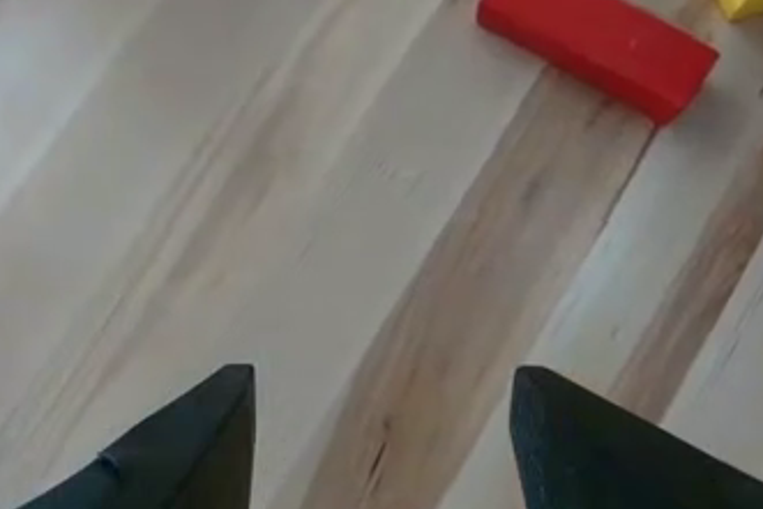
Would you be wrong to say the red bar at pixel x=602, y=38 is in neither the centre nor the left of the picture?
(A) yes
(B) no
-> (B) no
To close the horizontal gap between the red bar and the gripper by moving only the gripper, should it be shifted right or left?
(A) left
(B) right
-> (B) right
